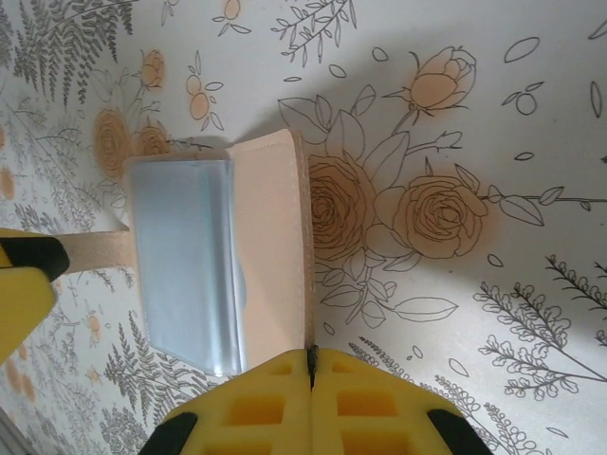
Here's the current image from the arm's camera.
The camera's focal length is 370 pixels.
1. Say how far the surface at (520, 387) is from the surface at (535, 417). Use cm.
0.9
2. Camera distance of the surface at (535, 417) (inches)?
4.2
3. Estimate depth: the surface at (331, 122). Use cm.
13.0
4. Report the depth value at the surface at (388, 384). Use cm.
7.2
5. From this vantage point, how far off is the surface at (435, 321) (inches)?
4.7
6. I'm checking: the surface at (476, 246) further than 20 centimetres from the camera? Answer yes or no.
No
